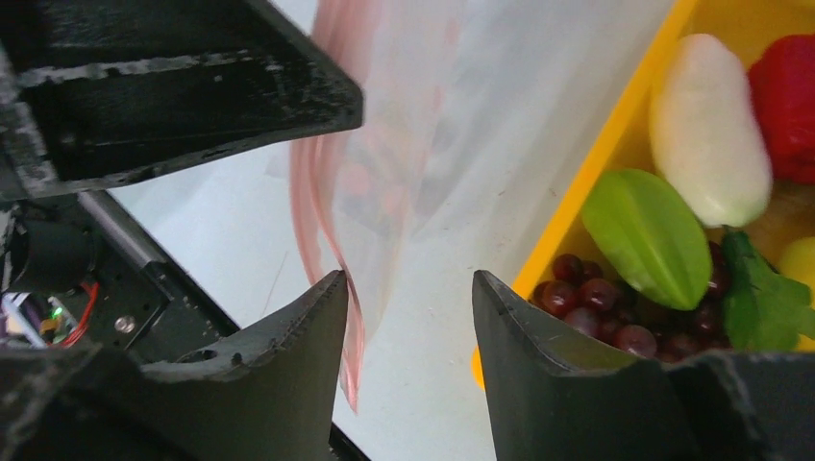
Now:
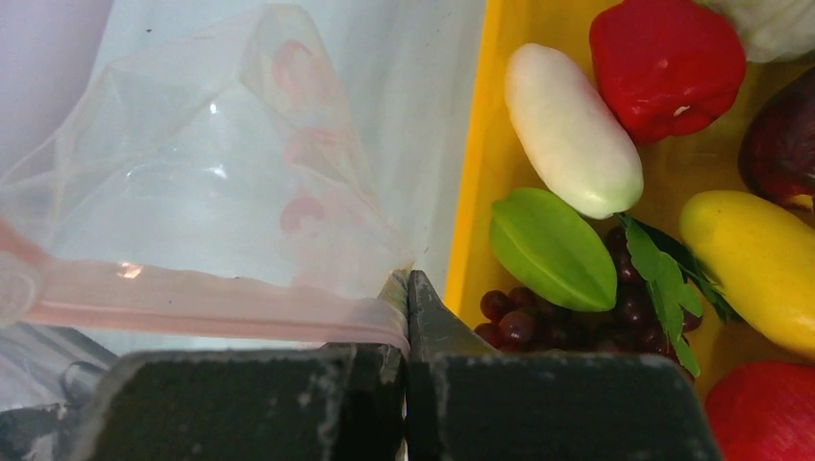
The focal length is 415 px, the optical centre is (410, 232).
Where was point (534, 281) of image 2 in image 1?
[623, 260]
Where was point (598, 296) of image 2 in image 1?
[687, 294]
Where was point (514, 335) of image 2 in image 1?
[595, 300]
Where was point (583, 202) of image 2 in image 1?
[703, 204]
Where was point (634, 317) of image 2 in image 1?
[703, 325]
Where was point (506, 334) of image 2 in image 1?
[586, 297]
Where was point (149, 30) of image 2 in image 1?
out of view
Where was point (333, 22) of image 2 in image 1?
out of view
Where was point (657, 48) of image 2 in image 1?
out of view
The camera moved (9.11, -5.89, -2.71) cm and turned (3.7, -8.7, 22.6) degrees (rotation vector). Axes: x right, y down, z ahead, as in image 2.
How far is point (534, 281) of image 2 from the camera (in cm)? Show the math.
In image 1: (623, 260)
Lens distortion: small
With the camera's turn undone = (623, 260) rotated by (-3.7, 8.7, -22.6) degrees = (708, 185)
Shift in x = 708 - 534 = 174 px
Pixels from centre = 708 - 410 = 298 px
Depth = (focal length × move right - pixels from centre × move ahead) / shift = (415 × 9.11 - 298 × (-2.71)) / 174 = (3780.65 - (-807.58)) / 174 = 4588.23 / 174 = 26.4 cm
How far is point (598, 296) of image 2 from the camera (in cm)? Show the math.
In image 1: (687, 294)
Lens distortion: small
With the camera's turn undone = (687, 294) rotated by (-3.7, 8.7, -22.6) degrees = (798, 191)
Shift in x = 798 - 598 = 200 px
Pixels from centre = 798 - 410 = 388 px
Depth = (focal length × move right - pixels from centre × move ahead) / shift = (415 × 9.11 - 388 × (-2.71)) / 200 = (3780.65 - (-1051.48)) / 200 = 4832.13 / 200 = 24.2 cm
